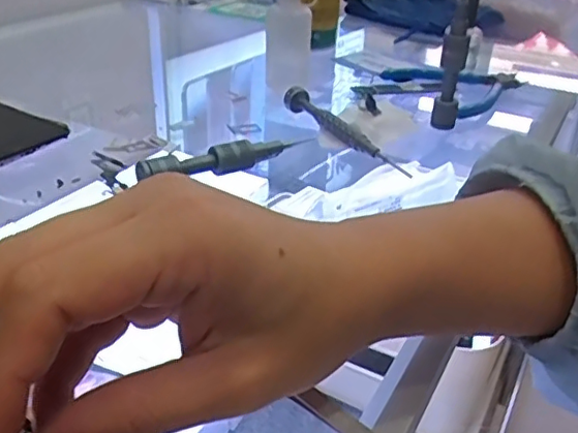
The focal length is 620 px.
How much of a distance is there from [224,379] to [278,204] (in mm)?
663

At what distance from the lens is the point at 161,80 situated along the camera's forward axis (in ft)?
2.887

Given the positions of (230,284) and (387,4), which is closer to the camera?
(230,284)

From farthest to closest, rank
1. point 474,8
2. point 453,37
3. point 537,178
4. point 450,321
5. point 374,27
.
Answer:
point 374,27
point 474,8
point 453,37
point 537,178
point 450,321

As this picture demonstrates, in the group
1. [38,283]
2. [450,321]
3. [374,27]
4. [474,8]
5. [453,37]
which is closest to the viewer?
[38,283]

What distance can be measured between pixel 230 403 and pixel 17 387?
0.052m

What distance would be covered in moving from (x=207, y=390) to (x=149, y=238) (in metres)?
0.044

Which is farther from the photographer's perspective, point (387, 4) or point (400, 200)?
point (387, 4)

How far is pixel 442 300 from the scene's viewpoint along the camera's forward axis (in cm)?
20.9

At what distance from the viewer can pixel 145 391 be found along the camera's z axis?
6.31 inches

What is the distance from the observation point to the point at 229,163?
35.0 cm

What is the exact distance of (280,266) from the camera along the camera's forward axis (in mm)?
162

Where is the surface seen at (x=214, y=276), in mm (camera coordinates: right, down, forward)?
(-18, 15, 152)

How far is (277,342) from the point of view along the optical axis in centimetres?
16.4

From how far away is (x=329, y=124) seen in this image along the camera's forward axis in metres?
0.411

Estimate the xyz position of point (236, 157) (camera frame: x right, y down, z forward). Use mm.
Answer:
(-30, -34, 352)

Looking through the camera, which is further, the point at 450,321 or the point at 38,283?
the point at 450,321

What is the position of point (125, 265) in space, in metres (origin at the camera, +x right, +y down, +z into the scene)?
(-0.038, 0.011, 0.145)

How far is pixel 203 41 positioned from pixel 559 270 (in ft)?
2.391

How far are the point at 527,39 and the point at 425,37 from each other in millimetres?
781

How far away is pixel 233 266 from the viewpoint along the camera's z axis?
15.4 centimetres

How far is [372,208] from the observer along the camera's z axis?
24.09 inches

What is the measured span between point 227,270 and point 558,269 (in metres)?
0.129
